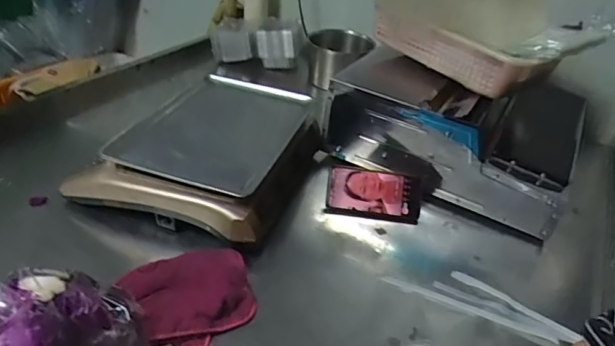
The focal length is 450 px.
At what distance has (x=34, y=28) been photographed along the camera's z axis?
5.456 ft

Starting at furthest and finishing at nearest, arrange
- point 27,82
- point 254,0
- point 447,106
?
point 27,82
point 254,0
point 447,106

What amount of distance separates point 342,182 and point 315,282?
0.196 meters

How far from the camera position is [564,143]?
1.058m

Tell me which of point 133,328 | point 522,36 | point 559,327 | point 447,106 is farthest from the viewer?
point 522,36

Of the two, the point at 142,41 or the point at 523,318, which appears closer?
the point at 523,318

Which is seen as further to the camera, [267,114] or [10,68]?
[10,68]

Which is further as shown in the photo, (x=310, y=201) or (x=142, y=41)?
(x=142, y=41)

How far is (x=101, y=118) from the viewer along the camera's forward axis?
0.992 m

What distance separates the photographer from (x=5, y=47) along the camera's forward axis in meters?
1.591

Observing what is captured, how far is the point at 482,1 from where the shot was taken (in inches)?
34.01

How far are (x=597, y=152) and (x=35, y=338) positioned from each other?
118.0cm

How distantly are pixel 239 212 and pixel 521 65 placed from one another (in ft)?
1.610

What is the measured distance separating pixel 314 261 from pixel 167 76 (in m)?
0.696

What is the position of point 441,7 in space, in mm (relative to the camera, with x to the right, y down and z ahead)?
(257, -318, 867)

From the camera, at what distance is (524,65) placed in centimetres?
70.9

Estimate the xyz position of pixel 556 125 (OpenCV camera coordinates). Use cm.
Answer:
(57.8, -11.0, 104.5)

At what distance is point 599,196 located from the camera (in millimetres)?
1106

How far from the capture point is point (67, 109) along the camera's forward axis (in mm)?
935

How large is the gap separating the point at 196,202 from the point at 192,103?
28.3 cm

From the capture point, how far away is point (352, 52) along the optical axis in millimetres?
1072

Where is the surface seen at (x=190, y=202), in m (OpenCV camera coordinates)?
(-0.169, 0.042, 0.648)

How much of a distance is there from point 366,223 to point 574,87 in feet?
2.108
